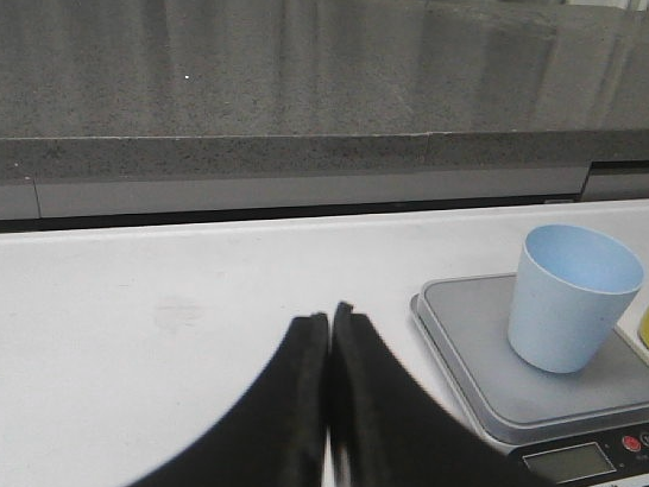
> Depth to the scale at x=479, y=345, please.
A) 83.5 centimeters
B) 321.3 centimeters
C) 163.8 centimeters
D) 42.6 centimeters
D
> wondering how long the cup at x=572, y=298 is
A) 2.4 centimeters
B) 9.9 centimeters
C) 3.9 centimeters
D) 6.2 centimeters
B
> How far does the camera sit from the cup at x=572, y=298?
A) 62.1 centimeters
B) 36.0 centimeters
B
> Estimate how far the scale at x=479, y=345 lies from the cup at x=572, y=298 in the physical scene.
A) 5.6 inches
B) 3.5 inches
B
